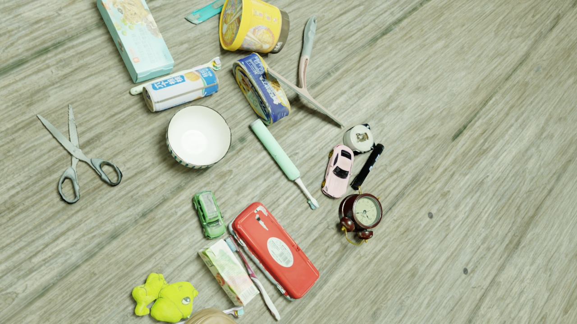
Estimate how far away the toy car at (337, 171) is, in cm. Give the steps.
Opposite edges: (345, 145), (331, 198)
Actual span across the line of sight ≈ 11.9 cm
Apparent span = √((345 − 331)² + (198 − 145)²) = 55 px
Focal length ≈ 410 px
Depth = focal length × actual span / apparent span = 410 × 11.9 / 55 = 88.7 cm
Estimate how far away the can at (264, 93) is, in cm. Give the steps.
Opposite edges: (242, 58), (280, 119)
Actual span across the line of sight ≈ 14.8 cm
Apparent span = √((280 − 242)² + (119 − 58)²) = 72 px
Depth = focal length × actual span / apparent span = 410 × 14.8 / 72 = 84.3 cm
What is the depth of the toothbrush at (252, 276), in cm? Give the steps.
Opposite edges: (227, 237), (280, 319)
Actual span across the line of sight ≈ 18.4 cm
Apparent span = √((280 − 227)² + (319 − 237)²) = 98 px
Depth = focal length × actual span / apparent span = 410 × 18.4 / 98 = 77.0 cm
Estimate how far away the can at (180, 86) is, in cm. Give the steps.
Opposite edges: (144, 100), (217, 77)
Actual span across the line of sight ≈ 14.4 cm
Apparent span = √((217 − 144)² + (100 − 77)²) = 77 px
Depth = focal length × actual span / apparent span = 410 × 14.4 / 77 = 76.7 cm
